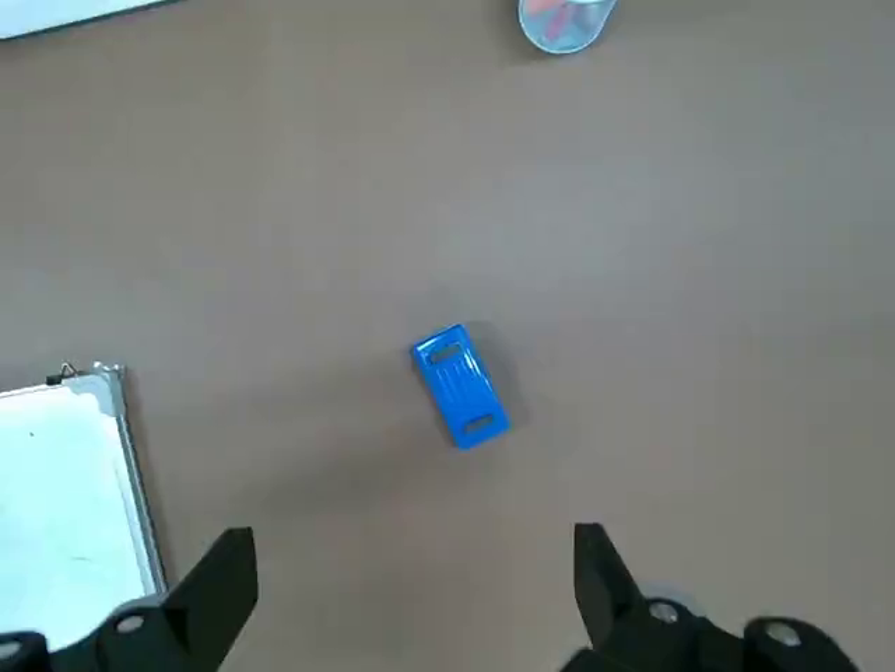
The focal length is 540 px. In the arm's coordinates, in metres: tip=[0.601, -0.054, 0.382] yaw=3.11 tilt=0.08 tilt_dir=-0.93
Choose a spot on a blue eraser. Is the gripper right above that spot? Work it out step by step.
Blue eraser: at (460, 388)
Where the gripper would land: (459, 377)
Error right in the image ≈ 0.001 m
Error up in the image ≈ -0.010 m
Image right, in the arm's axes = (cos(yaw), sin(yaw)) = (cos(3.11), sin(3.11)) = (-1.000, 0.032)
Image up, in the arm's axes = (-sin(yaw), cos(yaw)) = (-0.032, -1.000)
Move = error right · image right + error up · image up = 0.001 · (-1.000, 0.032) + (-0.010) · (-0.032, -1.000) = (-0.001, 0.010) m
New position = tip + move = (0.601, -0.054) + (-0.001, 0.010) = (0.600, -0.044) m
Length of the move = √((-0.001)² + 0.010²) = 0.010 m
Lined up (within 0.02 m)? 0.010 < 0.02, so yes
